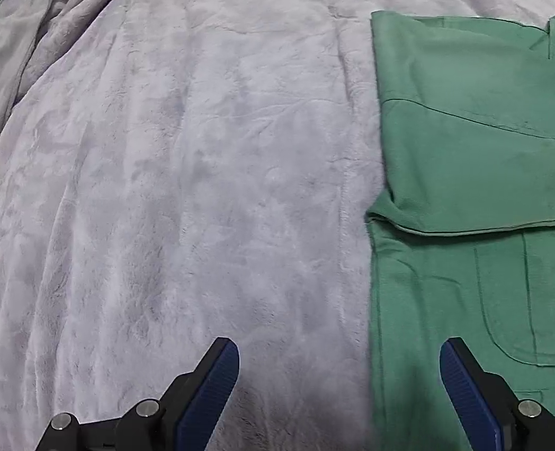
point (283, 396) distance to camera: 16 centimeters.
which farther point (254, 438) or point (210, 273): Point (210, 273).
depth to point (74, 232): 23 centimeters.
point (132, 120) vs point (452, 371) farther: Point (132, 120).
